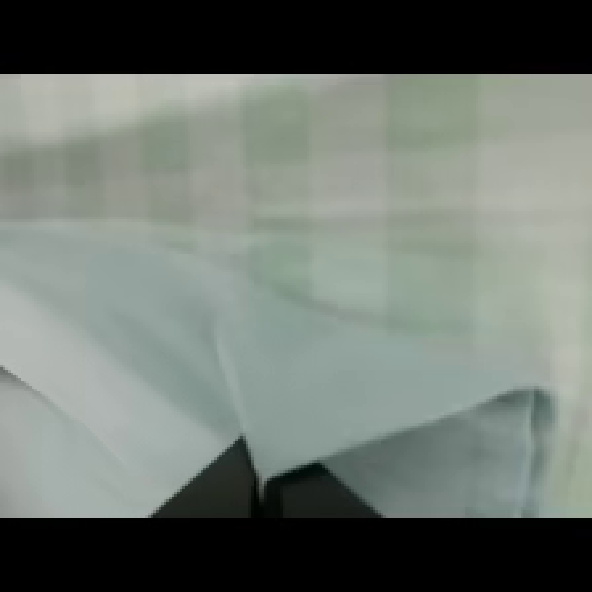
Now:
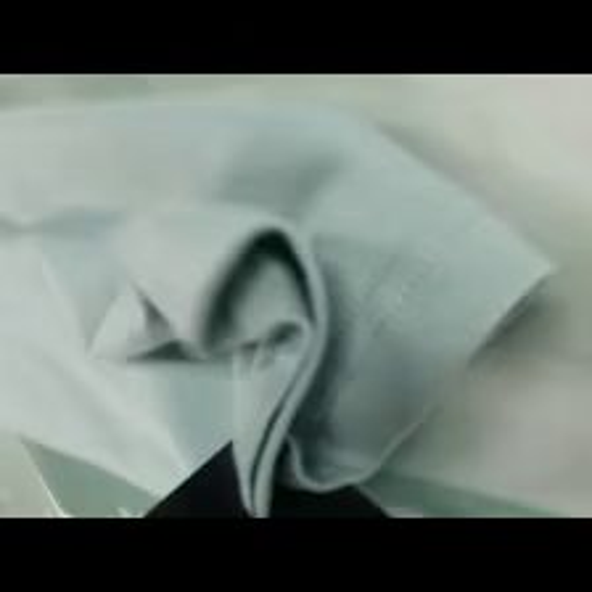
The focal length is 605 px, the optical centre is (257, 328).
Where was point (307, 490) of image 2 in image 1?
on the gripper
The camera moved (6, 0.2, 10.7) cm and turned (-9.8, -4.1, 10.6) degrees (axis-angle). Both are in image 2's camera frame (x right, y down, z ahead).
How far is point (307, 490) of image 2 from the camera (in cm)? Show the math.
Match in image 1: it moves with the camera, so can't triangulate
Depth: about 14.5 cm
